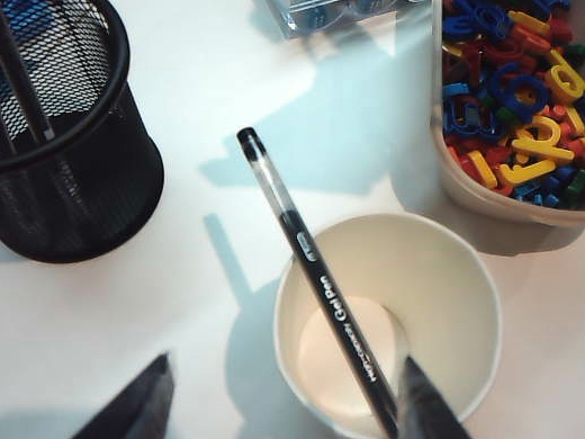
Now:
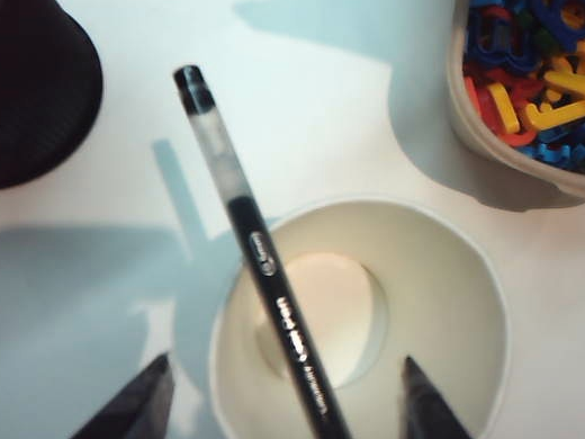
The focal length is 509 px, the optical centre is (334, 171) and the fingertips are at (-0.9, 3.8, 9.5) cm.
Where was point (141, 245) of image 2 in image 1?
[195, 297]
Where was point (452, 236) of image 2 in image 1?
[448, 239]
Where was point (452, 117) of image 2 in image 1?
[443, 179]
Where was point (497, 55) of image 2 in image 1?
[470, 128]
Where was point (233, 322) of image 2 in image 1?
[285, 325]
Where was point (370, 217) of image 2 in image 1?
[384, 239]
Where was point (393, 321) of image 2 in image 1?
[414, 352]
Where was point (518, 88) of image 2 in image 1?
[491, 152]
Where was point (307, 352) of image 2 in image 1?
[345, 314]
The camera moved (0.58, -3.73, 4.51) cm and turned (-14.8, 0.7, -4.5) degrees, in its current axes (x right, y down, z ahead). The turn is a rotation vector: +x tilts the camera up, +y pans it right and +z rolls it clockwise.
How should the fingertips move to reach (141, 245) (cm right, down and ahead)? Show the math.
In image 1: (195, 297)
Lens distortion: small
Without the rotation = (195, 297) rotated by (14.8, -0.7, 4.5) degrees = (188, 152)
Parallax in y = 152 - 245 = -93 px
Pixels from centre = 152 - 171 = -19 px
Depth = (focal length * move down - pixels from centre * move ahead) / parallax = (509 * (-3.73) - (-19) * 4.51) / (-93) = (-1898.57 - (-85.69)) / (-93) = -1812.88 / (-93) = 19.5 cm
Right of the camera = (x - centre x) * depth / focal length = (141 - 334) * 19.5 / 509 = -7.4 cm
Down from the camera = (y - centre y) * depth / focal length = (245 - 171) * 19.5 / 509 = 2.8 cm
From the fingertips = (right, down, depth) - fingertips = (-7.4, 2.8, 19.5) - (-0.9, 3.8, 9.5) = (-6.5, -1.0, 10.0) cm
Between the fingers? no
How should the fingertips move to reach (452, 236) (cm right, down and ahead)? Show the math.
In image 1: (448, 239)
Lens distortion: small
Without the rotation = (448, 239) rotated by (14.8, -0.7, 4.5) degrees = (441, 115)
Parallax in y = 115 - 236 = -121 px
Pixels from centre = 115 - 171 = -56 px
Depth = (focal length * move down - pixels from centre * move ahead) / parallax = (509 * (-3.73) - (-56) * 4.51) / (-121) = (-1898.57 - (-252.56)) / (-121) = -1646.01 / (-121) = 13.6 cm
Right of the camera = (x - centre x) * depth / focal length = (452 - 334) * 13.6 / 509 = 3.2 cm
Down from the camera = (y - centre y) * depth / focal length = (236 - 171) * 13.6 / 509 = 1.7 cm
From the fingertips = (right, down, depth) - fingertips = (3.2, 1.7, 13.6) - (-0.9, 3.8, 9.5) = (4.1, -2.1, 4.1) cm
Between the fingers? no
